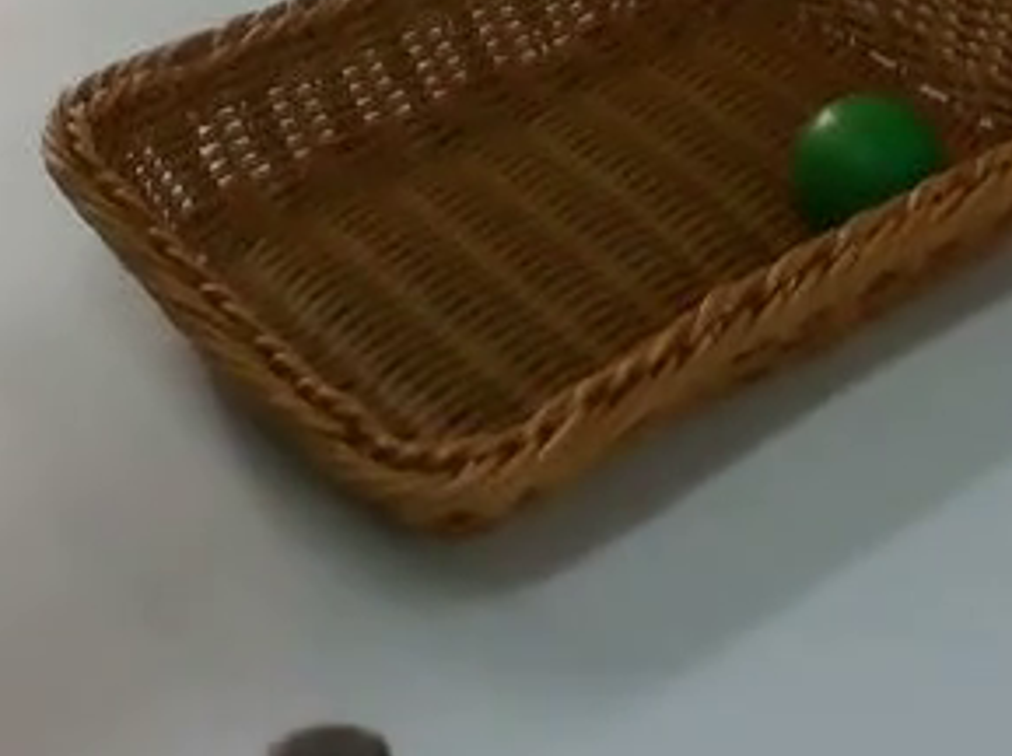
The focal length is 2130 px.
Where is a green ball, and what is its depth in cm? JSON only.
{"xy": [863, 152], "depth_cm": 60.3}
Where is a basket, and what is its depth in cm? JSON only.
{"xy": [460, 201], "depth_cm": 64.5}
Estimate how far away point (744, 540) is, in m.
0.55
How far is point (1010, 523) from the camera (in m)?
0.56
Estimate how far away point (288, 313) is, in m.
0.61
